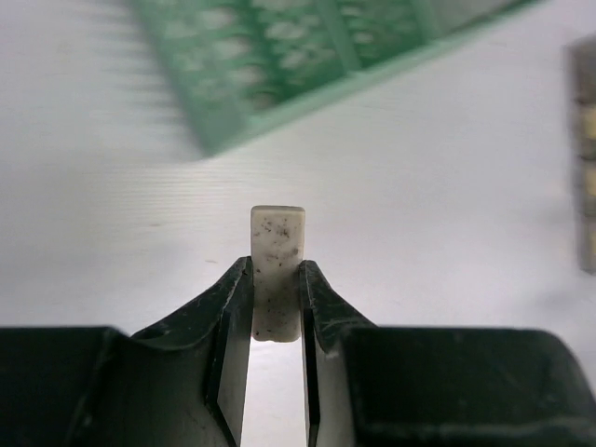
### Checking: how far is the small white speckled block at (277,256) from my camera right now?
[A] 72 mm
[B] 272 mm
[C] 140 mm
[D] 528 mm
C

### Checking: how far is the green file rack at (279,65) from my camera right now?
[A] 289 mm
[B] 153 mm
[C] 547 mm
A

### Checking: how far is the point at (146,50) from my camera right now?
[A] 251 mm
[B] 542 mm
A

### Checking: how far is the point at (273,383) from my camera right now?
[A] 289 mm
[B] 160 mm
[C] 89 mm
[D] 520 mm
A

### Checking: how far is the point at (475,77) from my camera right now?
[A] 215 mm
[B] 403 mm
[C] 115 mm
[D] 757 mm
B

